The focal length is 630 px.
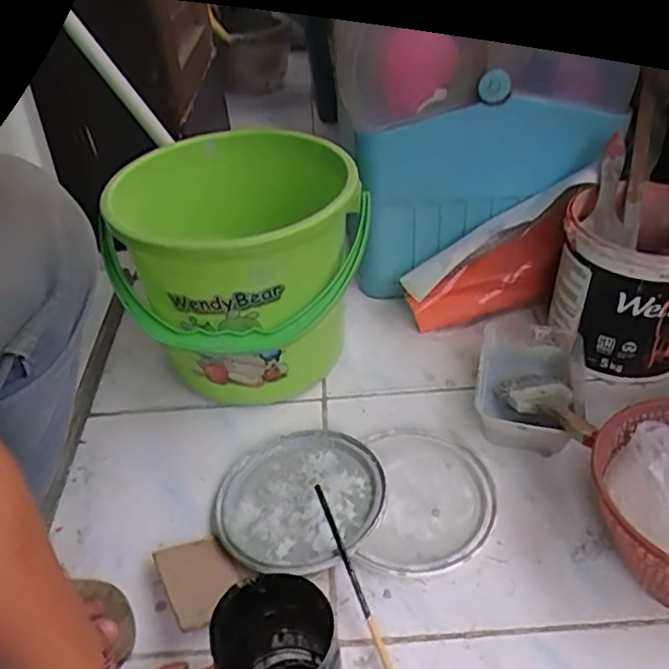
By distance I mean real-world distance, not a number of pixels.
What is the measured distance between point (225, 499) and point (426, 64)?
21.62 inches

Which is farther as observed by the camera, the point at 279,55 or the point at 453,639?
the point at 279,55

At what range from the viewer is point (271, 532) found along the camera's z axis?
0.635m

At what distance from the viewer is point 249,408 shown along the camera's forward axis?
0.777 metres

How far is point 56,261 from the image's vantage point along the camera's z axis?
39.7 cm

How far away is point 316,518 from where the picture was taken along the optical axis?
637 millimetres

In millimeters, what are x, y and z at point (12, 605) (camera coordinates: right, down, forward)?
(-178, 150, 348)

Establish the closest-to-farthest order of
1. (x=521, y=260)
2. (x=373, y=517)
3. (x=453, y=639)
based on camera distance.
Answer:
(x=453, y=639) < (x=373, y=517) < (x=521, y=260)

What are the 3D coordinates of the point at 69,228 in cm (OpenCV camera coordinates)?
(-17.4, -6.9, 41.2)

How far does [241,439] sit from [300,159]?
35.3cm

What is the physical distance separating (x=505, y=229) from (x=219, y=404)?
0.462m

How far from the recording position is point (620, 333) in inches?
30.47

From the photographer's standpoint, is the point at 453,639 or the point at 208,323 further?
the point at 208,323

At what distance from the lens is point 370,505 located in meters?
0.642

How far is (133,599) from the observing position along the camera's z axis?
0.592m

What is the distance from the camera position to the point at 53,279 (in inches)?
15.48

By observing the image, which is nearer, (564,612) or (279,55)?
(564,612)

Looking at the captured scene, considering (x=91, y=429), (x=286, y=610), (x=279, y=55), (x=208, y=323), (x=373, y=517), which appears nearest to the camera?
(x=286, y=610)

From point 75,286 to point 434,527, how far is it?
1.368 feet

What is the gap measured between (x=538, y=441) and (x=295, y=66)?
1381 mm

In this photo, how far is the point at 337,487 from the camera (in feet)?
2.194

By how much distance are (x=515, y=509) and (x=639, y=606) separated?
13.4cm

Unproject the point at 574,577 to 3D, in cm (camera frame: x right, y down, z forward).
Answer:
(22.4, 22.7, 58.6)
